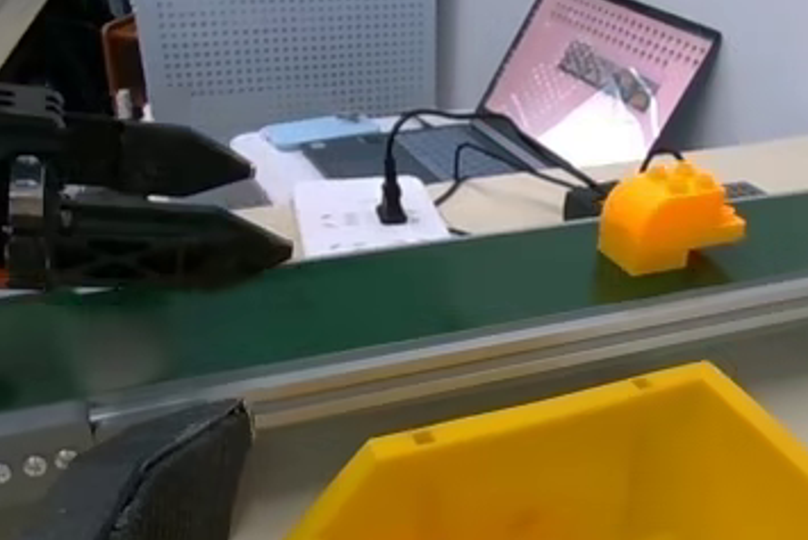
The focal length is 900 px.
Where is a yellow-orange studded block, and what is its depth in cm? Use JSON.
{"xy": [668, 215], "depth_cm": 40.3}
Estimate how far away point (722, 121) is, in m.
0.982
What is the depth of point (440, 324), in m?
0.371
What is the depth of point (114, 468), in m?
0.074
